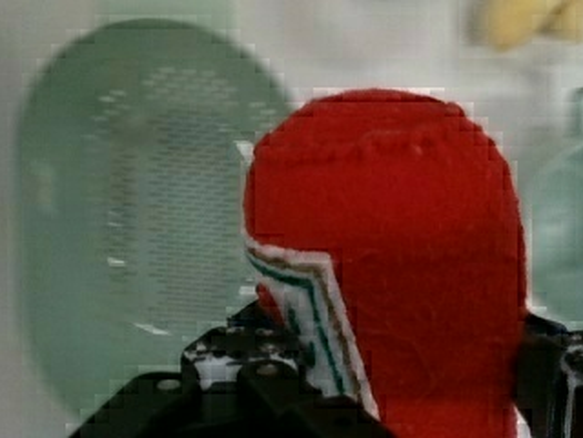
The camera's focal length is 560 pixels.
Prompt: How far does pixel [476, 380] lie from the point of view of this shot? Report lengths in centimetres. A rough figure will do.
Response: Around 13 centimetres

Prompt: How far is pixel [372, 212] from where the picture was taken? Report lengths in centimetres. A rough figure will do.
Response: Around 12 centimetres

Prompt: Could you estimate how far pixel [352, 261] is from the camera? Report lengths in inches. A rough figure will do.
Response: Around 5 inches

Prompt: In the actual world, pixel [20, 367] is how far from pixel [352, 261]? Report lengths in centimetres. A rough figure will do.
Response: Around 32 centimetres

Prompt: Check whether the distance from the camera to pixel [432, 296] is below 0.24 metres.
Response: Yes

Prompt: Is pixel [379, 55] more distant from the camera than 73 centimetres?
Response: No

